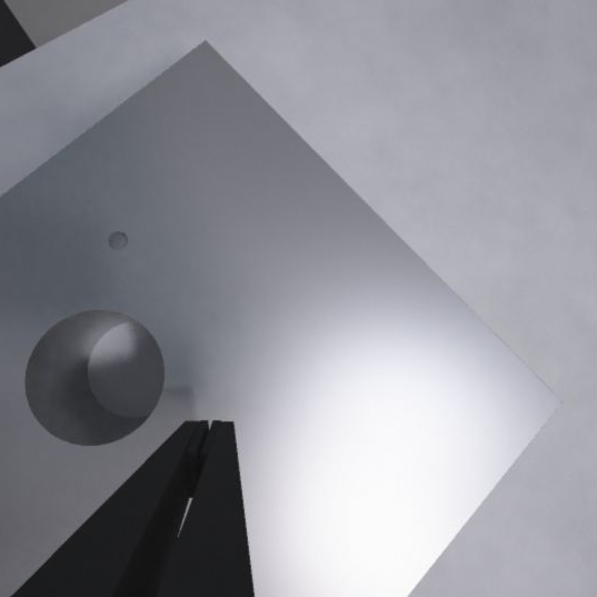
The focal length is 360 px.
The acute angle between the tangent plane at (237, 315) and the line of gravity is 90°.
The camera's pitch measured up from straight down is 12°.
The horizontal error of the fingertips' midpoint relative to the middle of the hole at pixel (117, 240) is 0.073 metres.
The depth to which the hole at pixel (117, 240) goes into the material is 0.004 metres.
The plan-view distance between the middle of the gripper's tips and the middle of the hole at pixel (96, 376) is 0.044 metres.
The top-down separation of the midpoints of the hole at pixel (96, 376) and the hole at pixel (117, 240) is 0.048 metres.
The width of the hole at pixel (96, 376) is 0.046 metres.
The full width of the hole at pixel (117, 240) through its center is 0.007 metres.
